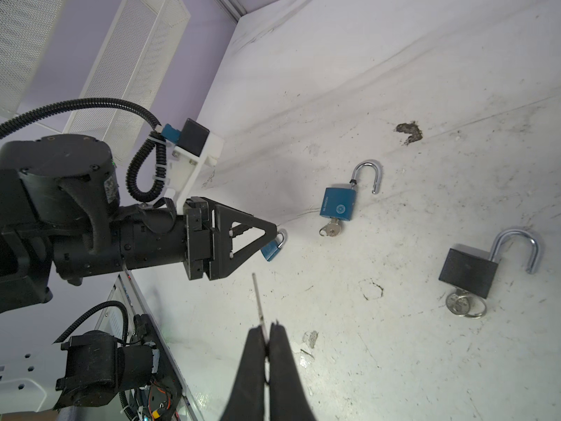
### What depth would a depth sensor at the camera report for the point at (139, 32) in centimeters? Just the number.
48.0

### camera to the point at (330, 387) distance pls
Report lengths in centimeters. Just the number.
25.3

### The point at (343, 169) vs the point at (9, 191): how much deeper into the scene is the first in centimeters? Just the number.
17.0

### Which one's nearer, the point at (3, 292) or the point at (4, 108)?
point at (3, 292)

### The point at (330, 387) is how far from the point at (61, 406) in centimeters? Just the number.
36.4

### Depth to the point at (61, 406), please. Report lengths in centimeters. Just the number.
31.0

